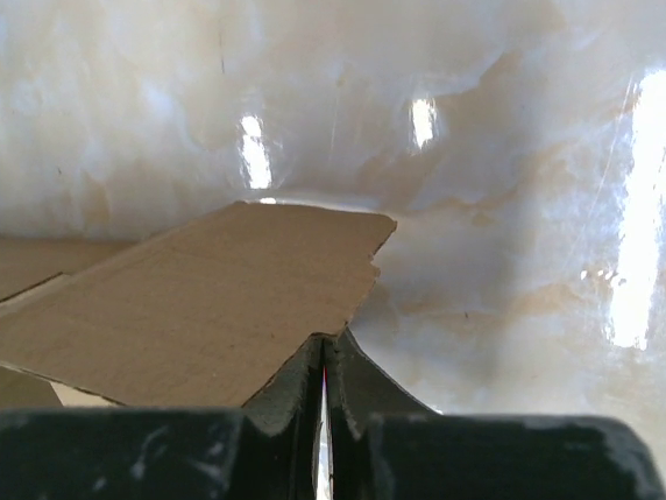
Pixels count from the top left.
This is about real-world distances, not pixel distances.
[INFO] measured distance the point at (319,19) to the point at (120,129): 81 millimeters
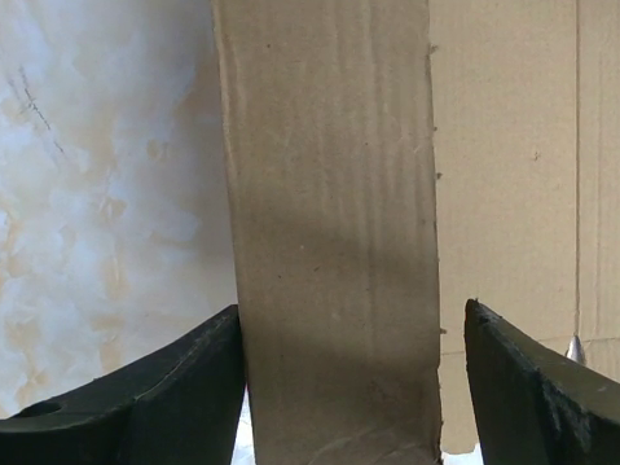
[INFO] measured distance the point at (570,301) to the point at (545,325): 17 millimeters
